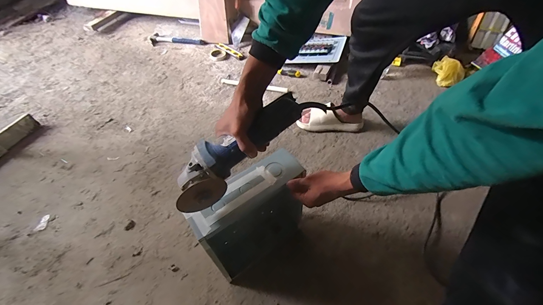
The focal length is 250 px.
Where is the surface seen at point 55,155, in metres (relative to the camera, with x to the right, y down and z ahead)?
(-0.822, 0.012, 0.960)

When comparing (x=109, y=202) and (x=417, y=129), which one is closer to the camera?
(x=417, y=129)

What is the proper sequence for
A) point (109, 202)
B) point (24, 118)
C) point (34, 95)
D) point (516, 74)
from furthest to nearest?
point (34, 95) → point (24, 118) → point (109, 202) → point (516, 74)

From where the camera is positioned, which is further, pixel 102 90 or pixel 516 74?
pixel 102 90

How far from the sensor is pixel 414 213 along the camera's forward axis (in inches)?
30.55

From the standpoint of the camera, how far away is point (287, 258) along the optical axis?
0.709 meters

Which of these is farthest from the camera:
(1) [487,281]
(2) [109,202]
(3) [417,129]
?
(2) [109,202]

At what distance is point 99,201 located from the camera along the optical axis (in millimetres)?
830

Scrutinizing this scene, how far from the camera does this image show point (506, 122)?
226mm

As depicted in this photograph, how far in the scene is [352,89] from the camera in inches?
31.75

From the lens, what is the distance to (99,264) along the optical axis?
27.65 inches

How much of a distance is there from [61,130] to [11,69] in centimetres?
72.5

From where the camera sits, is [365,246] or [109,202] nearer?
[365,246]

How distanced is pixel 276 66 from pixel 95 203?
0.774 metres

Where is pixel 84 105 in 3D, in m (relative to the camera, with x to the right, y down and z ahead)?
(-0.855, -0.214, 1.153)

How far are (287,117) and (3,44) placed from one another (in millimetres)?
2099

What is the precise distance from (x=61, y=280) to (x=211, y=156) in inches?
24.81

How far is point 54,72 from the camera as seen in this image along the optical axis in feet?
4.388

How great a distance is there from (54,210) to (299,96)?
1003mm

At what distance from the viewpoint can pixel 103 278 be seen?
2.220 ft

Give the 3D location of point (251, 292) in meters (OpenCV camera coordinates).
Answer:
(-0.051, 0.364, 0.654)

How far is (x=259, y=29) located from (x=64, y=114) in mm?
1160

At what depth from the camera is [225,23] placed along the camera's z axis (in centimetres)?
139.9
